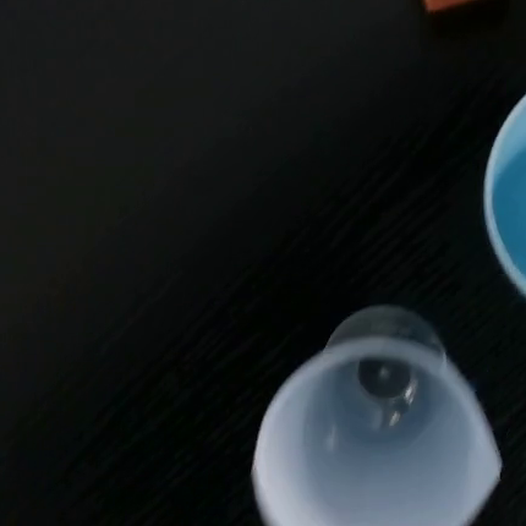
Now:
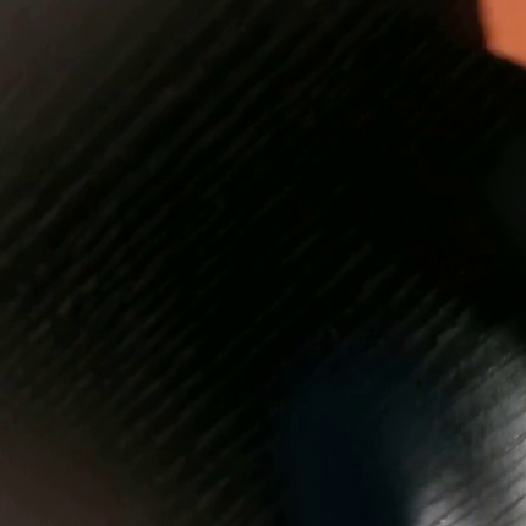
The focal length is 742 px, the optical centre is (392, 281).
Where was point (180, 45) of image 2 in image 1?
[289, 48]
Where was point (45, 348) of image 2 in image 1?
[219, 190]
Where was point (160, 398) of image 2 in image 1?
[271, 216]
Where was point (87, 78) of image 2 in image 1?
[250, 64]
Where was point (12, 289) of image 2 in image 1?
[208, 160]
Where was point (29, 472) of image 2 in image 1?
[204, 258]
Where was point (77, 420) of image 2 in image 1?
[231, 228]
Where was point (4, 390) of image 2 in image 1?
[197, 213]
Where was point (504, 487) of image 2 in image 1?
on the gripper
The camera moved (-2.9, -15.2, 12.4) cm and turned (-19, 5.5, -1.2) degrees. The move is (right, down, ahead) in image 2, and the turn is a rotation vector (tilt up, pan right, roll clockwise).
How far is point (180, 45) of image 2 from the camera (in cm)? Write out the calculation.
In image 1: (289, 48)
Lens distortion: small
Without the rotation = (289, 48) rotated by (19, -5.5, 1.2) degrees = (197, -279)
Disparity in y = -279 - 45 = -324 px
Pixels from centre = -279 - 281 = -560 px
Depth = (focal length * move down - pixels from centre * move ahead) / disparity = (742 * (-15.2) - (-560) * 12.4) / (-324) = (-11278.4 - (-6944)) / (-324) = -4334.4 / (-324) = 13.4 cm
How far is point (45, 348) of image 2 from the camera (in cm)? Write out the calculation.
In image 1: (219, 190)
Lens distortion: small
Without the rotation = (219, 190) rotated by (19, -5.5, 1.2) degrees = (123, -93)
Disparity in y = -93 - 348 = -441 px
Pixels from centre = -93 - 281 = -374 px
Depth = (focal length * move down - pixels from centre * move ahead) / disparity = (742 * (-15.2) - (-374) * 12.4) / (-441) = (-11278.4 - (-4637.6)) / (-441) = -6640.8 / (-441) = 15.1 cm
